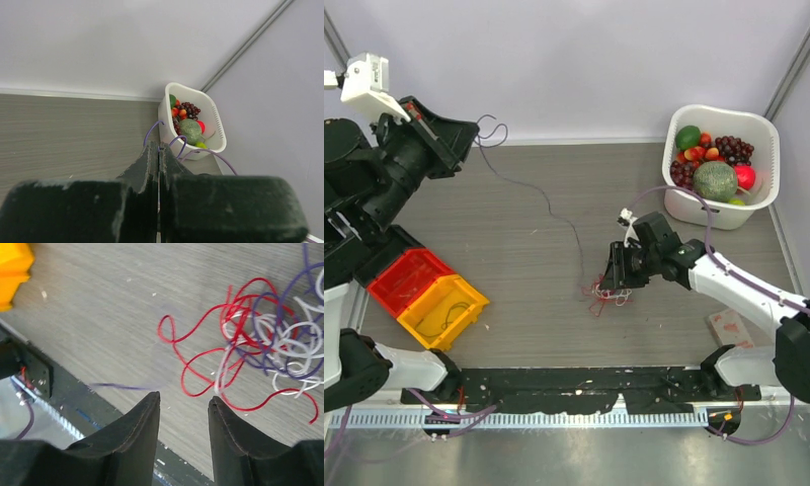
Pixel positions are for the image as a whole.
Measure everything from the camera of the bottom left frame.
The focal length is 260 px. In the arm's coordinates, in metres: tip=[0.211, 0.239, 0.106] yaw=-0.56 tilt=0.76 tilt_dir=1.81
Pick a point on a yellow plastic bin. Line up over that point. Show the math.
Yellow plastic bin: at (0, 258)
Going straight down, the gripper lands at: (244, 358)
Error right in the image ≈ -0.285 m
Error up in the image ≈ 0.082 m
Image right, in the arm's axes = (cos(yaw), sin(yaw)) = (cos(-0.56), sin(-0.56)) = (0.847, -0.531)
Image up, in the arm's axes = (-sin(yaw), cos(yaw)) = (0.531, 0.847)
Move = error right · image right + error up · image up = -0.285 · (0.847, -0.531) + 0.082 · (0.531, 0.847) = (-0.198, 0.221) m
Target = tip + move = (0.211, 0.239) + (-0.198, 0.221) = (0.013, 0.460) m
Length of the move = √((-0.198)² + 0.221²) = 0.297 m
Already lined up (within 0.02 m)? 0.297 ≥ 0.02, so no
